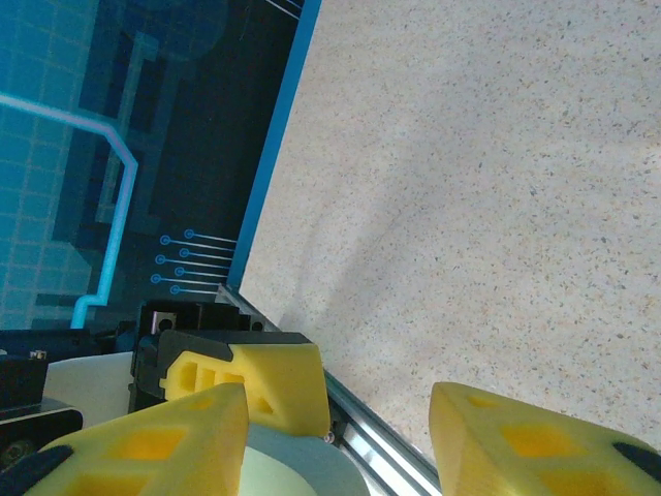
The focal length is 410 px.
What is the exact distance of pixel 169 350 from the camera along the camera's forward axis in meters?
0.15

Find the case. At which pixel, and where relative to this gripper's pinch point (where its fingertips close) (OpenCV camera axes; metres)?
[300, 467], offset (-0.010, 0.020, 0.009)

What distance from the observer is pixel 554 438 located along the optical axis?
2.67 inches

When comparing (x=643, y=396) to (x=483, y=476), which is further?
(x=643, y=396)

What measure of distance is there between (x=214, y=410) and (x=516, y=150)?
38.6 centimetres

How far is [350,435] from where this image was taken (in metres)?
0.49

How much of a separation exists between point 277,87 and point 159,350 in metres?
0.70

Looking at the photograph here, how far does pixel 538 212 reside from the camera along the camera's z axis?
1.177ft

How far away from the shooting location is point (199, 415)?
73 mm

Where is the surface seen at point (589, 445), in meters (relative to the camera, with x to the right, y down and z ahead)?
(0.040, 0.030, 0.061)

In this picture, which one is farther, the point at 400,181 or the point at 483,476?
the point at 400,181

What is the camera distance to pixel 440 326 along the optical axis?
418 millimetres

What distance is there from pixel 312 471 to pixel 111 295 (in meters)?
0.70

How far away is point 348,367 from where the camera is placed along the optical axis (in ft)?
1.67

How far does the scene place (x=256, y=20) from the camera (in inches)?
27.43

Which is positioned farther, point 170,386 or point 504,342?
point 504,342

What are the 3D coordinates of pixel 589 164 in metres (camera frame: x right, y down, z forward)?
(0.214, -0.073, 0.333)

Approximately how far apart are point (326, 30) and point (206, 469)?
70.5 centimetres
